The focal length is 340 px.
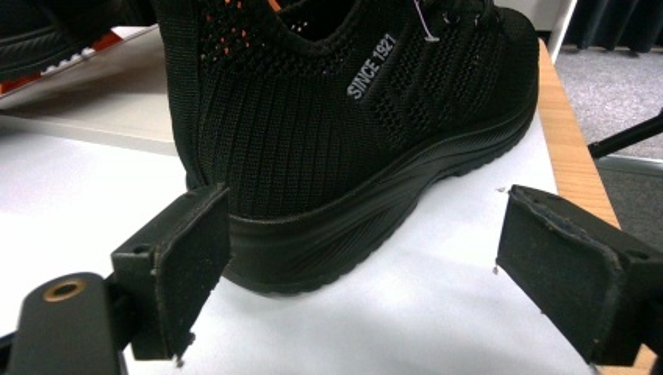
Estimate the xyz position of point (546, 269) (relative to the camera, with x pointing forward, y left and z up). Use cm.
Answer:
(8.2, -5.2, -2.0)

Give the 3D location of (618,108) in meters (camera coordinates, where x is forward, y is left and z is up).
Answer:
(1.306, -1.113, 0.305)

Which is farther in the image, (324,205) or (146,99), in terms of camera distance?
(146,99)

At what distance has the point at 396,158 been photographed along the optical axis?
0.15m

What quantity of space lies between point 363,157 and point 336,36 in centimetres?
5.3

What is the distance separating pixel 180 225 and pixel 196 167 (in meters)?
0.07

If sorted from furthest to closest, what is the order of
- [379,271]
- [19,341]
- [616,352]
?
1. [379,271]
2. [616,352]
3. [19,341]

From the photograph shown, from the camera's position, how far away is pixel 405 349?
0.13 metres

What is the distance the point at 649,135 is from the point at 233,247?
4.223ft

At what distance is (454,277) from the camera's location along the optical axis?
150mm

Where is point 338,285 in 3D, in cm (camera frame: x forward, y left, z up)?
(15.1, -0.3, -4.3)

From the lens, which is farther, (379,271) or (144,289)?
(379,271)

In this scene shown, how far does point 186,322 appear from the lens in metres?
0.07

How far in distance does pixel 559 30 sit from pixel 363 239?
1.68m

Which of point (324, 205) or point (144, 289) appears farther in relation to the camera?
point (324, 205)

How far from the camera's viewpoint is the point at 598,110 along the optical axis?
4.297ft

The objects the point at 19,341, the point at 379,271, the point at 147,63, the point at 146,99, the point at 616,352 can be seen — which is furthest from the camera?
the point at 147,63

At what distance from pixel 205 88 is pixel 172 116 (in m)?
0.02

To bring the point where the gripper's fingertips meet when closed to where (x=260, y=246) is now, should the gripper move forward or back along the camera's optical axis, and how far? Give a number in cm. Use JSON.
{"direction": "forward", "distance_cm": 1.9}

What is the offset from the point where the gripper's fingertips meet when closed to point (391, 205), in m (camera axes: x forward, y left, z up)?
(0.048, -0.020, -0.002)

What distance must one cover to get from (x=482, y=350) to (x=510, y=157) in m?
0.13

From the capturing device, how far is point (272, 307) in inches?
5.68

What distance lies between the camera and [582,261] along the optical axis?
0.07 meters

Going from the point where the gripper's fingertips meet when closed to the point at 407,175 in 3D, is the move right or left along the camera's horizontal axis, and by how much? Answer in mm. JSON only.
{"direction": "right", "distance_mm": 27}

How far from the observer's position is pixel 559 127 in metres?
0.26

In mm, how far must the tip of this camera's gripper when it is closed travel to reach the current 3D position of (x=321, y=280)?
52

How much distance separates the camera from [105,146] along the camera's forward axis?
0.829 ft
